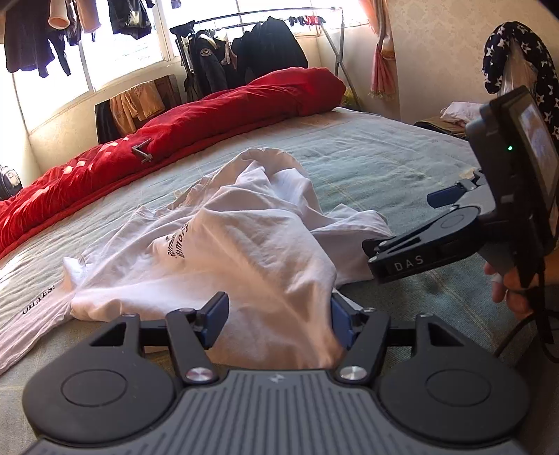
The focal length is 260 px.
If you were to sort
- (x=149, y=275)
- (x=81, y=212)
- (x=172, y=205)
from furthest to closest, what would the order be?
(x=81, y=212), (x=172, y=205), (x=149, y=275)

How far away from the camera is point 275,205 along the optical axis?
0.823ft

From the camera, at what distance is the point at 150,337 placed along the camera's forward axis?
0.086 m

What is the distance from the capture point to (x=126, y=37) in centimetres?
157.4

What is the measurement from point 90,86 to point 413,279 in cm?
273.3

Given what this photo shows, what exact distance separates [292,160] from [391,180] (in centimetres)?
16.9

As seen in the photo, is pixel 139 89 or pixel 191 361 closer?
pixel 191 361

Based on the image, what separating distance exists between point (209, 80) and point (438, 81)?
4.788ft

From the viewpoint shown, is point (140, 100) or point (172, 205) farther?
point (140, 100)

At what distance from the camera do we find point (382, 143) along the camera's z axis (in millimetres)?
528

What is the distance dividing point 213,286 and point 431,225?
0.171 m

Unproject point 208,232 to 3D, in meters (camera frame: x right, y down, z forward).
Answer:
(-0.058, -0.003, 0.219)

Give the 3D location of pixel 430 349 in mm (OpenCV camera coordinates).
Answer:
(46, 34, 63)

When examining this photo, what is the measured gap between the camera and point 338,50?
2001 mm

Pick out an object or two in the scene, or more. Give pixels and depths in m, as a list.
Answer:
- white T-shirt (224, 245): 0.211 m

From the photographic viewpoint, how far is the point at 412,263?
0.150 meters

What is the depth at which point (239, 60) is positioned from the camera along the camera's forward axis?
1896mm

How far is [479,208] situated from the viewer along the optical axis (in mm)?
129
